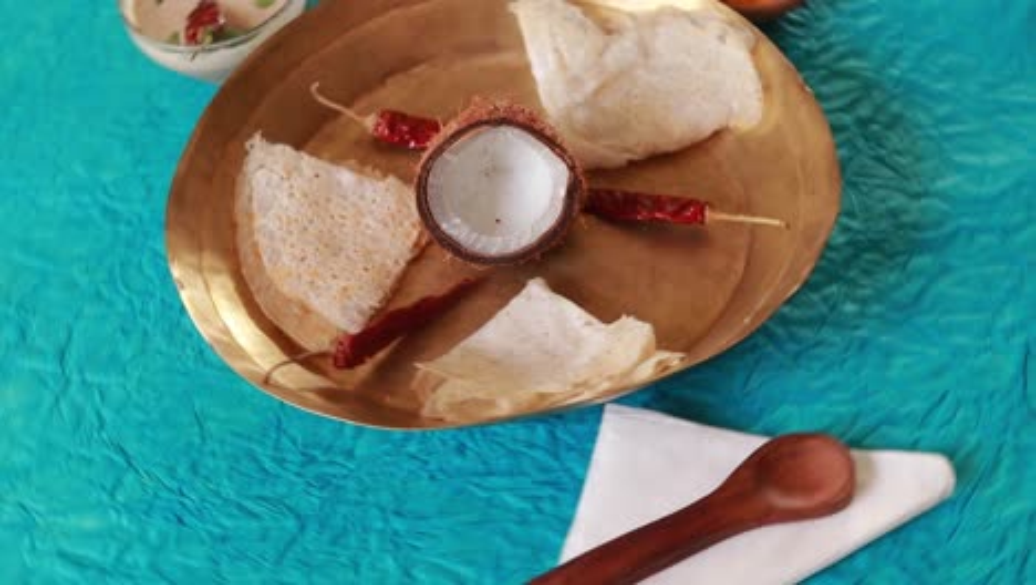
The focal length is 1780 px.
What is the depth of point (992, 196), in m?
0.975
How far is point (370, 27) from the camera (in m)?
1.034
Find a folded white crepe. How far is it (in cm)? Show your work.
Position in the image: (541, 357)
Edges: (428, 375), (682, 355)
Size in the image = √((682 - 428)² + (375 - 355)²) = 255 px
Real size ≈ 13.0 cm
Distance from the camera = focal length × real size / size in the image = 1780 × 13.0 / 255 = 90.7 cm
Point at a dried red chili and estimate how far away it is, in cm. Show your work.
Position in the image: (662, 209)
Edges: (587, 200), (786, 224)
Size in the image = √((786 - 587)² + (224 - 200)²) = 200 px
Real size ≈ 10.8 cm
Distance from the camera = focal length × real size / size in the image = 1780 × 10.8 / 200 = 96.1 cm
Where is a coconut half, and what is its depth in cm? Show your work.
Position in the image: (499, 187)
Edges: (419, 176), (583, 196)
Size in the image = √((583 - 419)² + (196 - 176)²) = 165 px
Real size ≈ 8.9 cm
Distance from the camera = focal length × real size / size in the image = 1780 × 8.9 / 165 = 96.0 cm
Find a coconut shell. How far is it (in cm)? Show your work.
Position in the image: (525, 125)
Edges: (457, 116), (550, 247)
Size in the image = √((550 - 457)² + (247 - 116)²) = 161 px
Real size ≈ 8.6 cm
Distance from the camera = focal length × real size / size in the image = 1780 × 8.6 / 161 = 95.1 cm
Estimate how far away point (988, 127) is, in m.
1.000
